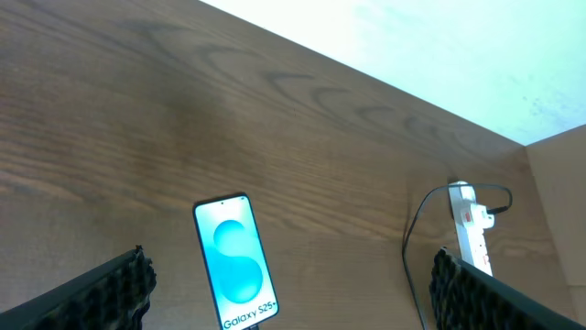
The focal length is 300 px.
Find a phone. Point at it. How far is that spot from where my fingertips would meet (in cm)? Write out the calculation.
Where the fingertips would meet: at (292, 270), depth ≈ 9.5 cm
Phone: at (239, 275), depth ≈ 36.6 cm
Ahead = object depth − fingertip depth = 36.6 − 9.5 = 27.1 cm
Right of the fingertips ≈ -6.8 cm
Down from the fingertips ≈ 10.2 cm
Straight-line distance = √(ahead² + right² + down²) = √(27.1² + (-6.8)² + 10.2²) = 29.7 cm
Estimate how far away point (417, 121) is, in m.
0.683
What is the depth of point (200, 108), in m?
0.424
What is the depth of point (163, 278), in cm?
33.2
